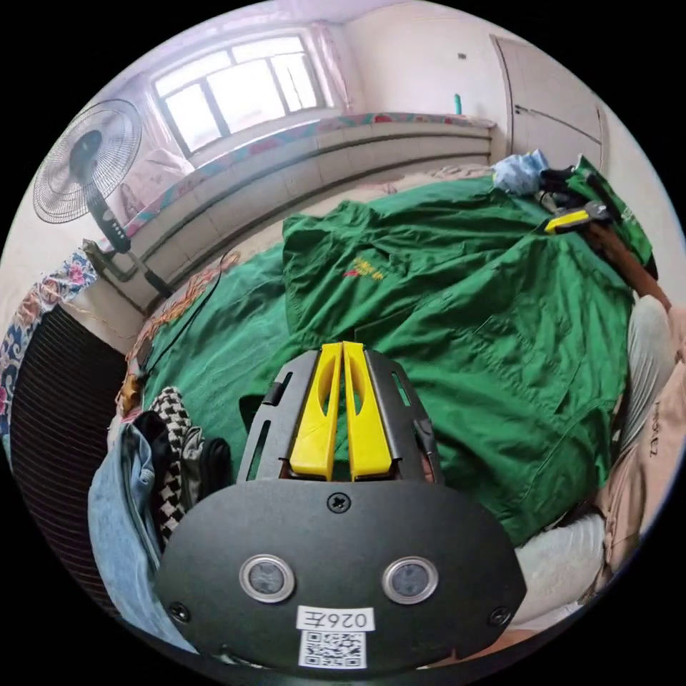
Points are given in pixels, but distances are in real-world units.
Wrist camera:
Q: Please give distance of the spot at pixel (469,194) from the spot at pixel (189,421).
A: 105.4 centimeters
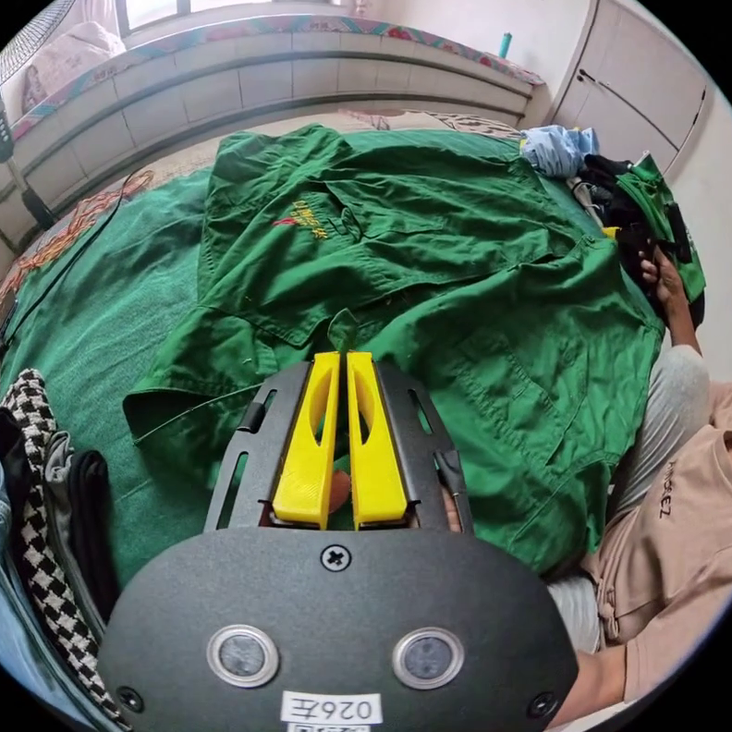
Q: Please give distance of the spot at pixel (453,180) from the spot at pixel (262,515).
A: 64.8 centimeters
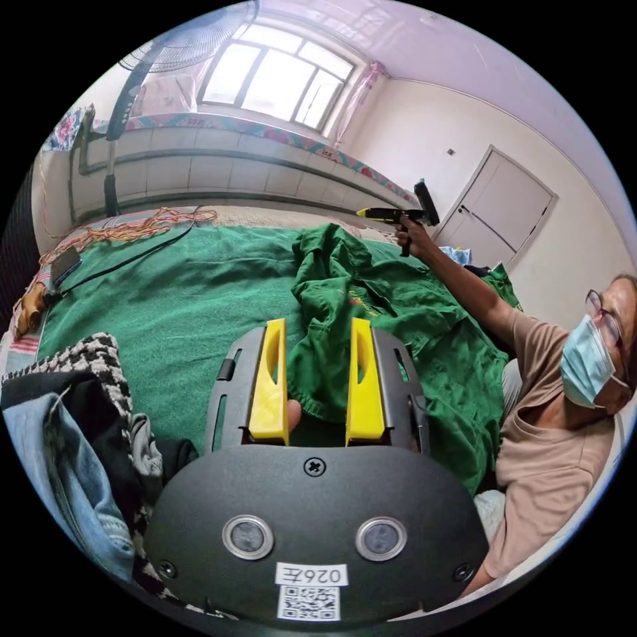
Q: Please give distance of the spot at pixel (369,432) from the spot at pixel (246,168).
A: 139.3 centimeters
